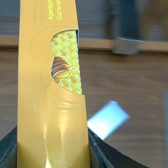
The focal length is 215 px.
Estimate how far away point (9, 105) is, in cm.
38.9
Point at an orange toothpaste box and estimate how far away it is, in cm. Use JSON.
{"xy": [51, 106], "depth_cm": 12.2}
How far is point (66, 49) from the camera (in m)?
0.14
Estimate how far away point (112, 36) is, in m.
0.47
